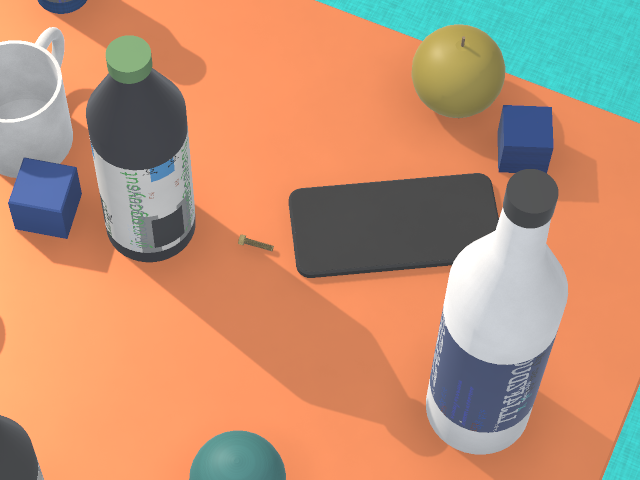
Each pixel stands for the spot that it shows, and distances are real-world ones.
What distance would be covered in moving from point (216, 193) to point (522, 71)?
97.8 cm

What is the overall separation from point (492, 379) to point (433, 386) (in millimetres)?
85

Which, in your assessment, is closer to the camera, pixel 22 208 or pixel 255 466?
pixel 255 466

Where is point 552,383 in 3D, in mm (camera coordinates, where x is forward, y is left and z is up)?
(1215, -171, -106)

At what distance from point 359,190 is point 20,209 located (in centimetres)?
26.0

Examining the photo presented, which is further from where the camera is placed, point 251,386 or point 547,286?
point 251,386

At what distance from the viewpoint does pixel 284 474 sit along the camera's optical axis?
1131 millimetres

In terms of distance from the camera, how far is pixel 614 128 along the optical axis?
52.31 inches

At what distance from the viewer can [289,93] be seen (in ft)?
4.393

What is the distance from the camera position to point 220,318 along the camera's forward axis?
1.236 metres

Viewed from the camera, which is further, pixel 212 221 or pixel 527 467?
pixel 212 221

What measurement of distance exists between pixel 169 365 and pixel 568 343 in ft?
0.976

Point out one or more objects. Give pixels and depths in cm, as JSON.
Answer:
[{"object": "phone", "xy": [389, 223], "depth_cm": 127.1}, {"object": "block", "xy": [45, 198], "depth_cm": 123.6}]

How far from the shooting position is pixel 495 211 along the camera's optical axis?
1.278 metres

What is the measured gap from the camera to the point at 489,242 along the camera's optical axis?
3.295 feet

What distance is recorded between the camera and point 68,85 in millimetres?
1338

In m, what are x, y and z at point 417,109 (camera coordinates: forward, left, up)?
(1.334, -0.079, 0.106)

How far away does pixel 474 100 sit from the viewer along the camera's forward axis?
1286 millimetres
